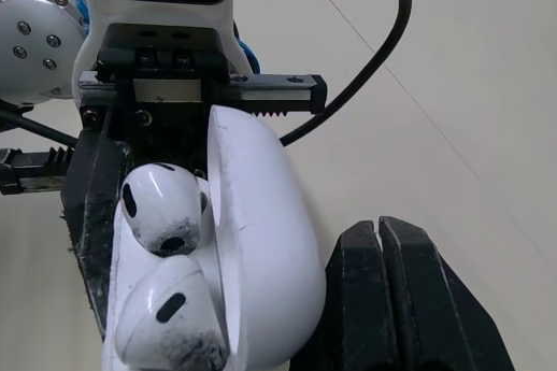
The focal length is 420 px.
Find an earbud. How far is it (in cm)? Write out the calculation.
Pixel: (168, 331)
Opposite edges: (164, 370), (191, 260)
Span in pixels = sqrt((191 - 164)^2 + (370 - 260)^2) = 113 px
Physical span: about 1.7 cm
Distance from the camera = focal length * physical span / span in pixels = 420 * 1.7 / 113 = 6.3 cm
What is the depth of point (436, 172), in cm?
36.4
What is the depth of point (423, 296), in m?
0.064
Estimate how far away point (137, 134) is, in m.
0.131
